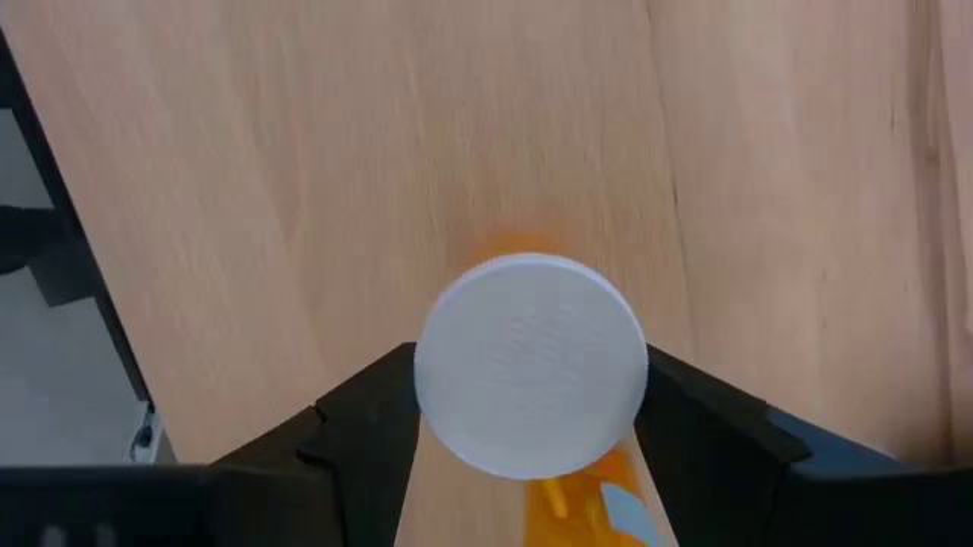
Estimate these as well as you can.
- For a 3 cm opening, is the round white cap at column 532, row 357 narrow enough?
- No.
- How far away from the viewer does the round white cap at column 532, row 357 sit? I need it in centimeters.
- 9.1 cm.
